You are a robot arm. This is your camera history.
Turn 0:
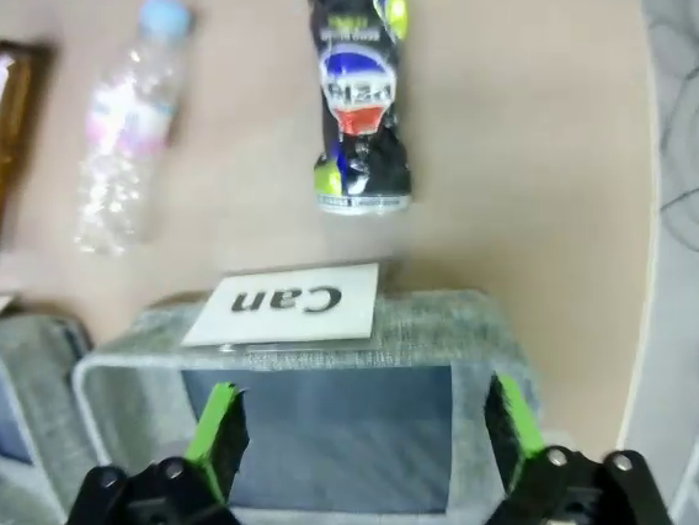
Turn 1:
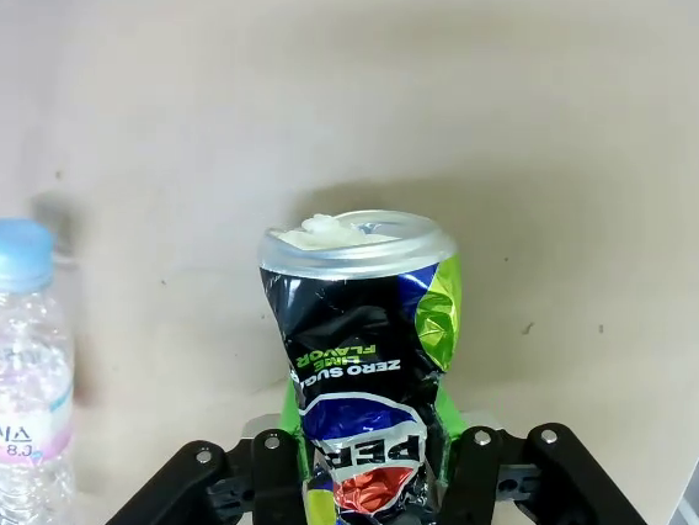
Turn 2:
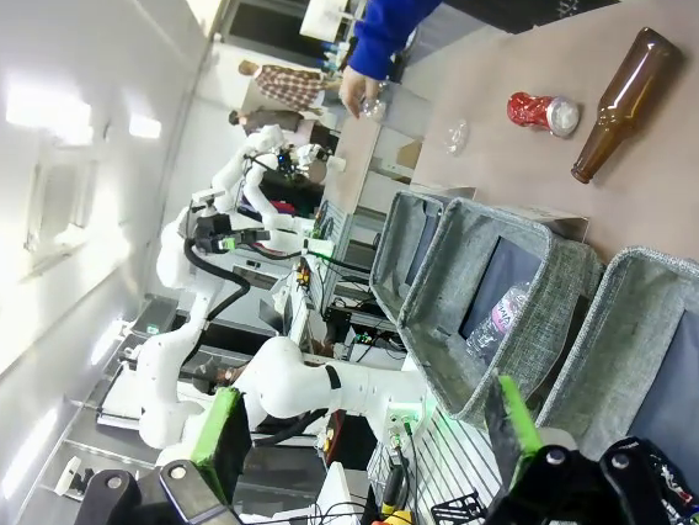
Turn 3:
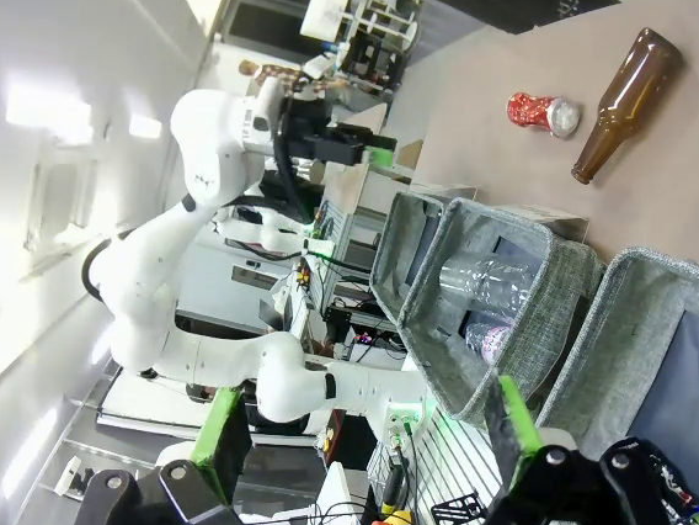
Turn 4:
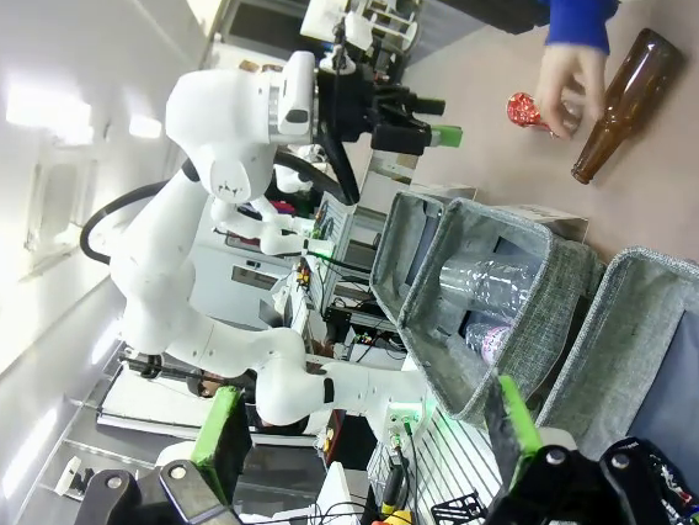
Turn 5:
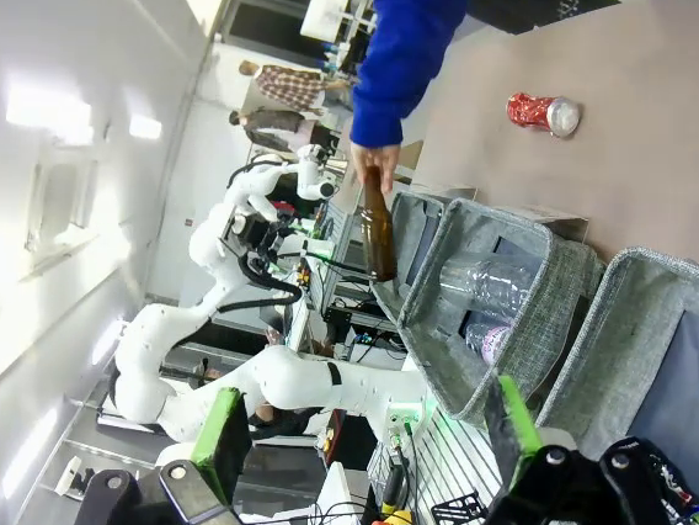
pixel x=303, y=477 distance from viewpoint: 3.647 m.
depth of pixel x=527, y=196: 0.605 m.
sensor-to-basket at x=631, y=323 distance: 0.340 m.
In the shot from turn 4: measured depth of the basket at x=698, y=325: 0.283 m.
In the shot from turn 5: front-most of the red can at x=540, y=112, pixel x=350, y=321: The red can at x=540, y=112.
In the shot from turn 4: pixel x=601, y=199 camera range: 0.453 m.
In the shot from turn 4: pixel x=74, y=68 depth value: 2.444 m.
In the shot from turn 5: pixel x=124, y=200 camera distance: 3.989 m.
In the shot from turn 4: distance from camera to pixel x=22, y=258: 2.298 m.
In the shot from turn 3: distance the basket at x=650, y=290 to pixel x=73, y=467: 0.782 m.
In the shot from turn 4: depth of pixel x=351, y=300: 2.591 m.
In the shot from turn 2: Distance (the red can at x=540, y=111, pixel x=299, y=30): 5.067 m.
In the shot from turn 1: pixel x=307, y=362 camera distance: 0.115 m.
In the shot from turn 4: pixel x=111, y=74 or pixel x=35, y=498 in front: Pixel x=35, y=498.
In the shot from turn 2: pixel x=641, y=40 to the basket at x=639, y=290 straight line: 0.260 m.
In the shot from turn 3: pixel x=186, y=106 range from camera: 0.615 m.
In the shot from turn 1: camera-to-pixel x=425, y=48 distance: 0.136 m.
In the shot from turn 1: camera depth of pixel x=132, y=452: 0.195 m.
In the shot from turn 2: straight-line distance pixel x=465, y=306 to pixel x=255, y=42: 5.105 m.
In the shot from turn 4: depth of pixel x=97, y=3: 2.435 m.
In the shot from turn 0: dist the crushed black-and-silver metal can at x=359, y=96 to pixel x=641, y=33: 0.205 m.
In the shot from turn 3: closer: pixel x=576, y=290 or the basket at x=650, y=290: The basket at x=650, y=290.
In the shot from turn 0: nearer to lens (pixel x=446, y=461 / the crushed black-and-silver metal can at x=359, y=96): The crushed black-and-silver metal can at x=359, y=96.
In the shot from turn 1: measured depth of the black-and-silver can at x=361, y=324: 0.111 m.
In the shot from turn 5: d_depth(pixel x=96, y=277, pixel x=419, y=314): 2.931 m.
